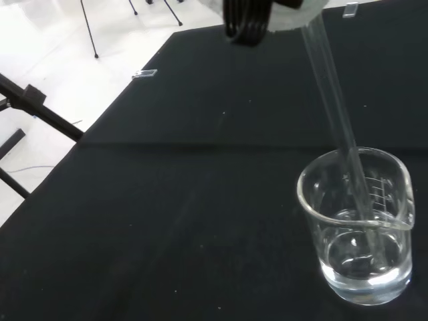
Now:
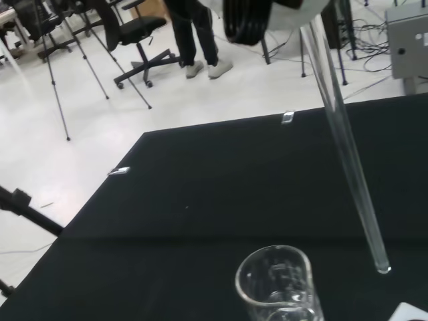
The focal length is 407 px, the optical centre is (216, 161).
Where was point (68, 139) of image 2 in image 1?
[96, 56]
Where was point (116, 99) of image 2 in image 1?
[145, 14]
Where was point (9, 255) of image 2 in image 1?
[39, 170]
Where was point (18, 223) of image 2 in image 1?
[47, 139]
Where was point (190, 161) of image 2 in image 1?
[229, 62]
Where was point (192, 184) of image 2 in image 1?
[231, 87]
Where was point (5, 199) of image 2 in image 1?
[15, 95]
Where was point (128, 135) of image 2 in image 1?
hidden
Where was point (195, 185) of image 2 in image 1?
[235, 88]
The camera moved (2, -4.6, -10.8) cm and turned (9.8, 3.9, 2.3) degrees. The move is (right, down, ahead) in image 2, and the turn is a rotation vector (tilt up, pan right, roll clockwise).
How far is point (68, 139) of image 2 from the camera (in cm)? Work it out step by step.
In image 1: (96, 56)
Lens distortion: small
Without the rotation = (96, 56) rotated by (-9.8, -3.9, -2.3) degrees = (66, 132)
Shift in y = 132 - 139 = -7 px, too small to triangulate
Depth ≈ 320.7 cm
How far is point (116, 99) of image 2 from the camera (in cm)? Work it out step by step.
In image 1: (145, 14)
Lens distortion: small
Without the rotation = (145, 14) rotated by (-9.8, -3.9, -2.3) degrees = (116, 91)
Shift in y = 91 - 99 = -8 px, too small to triangulate
Depth ≈ 363.2 cm
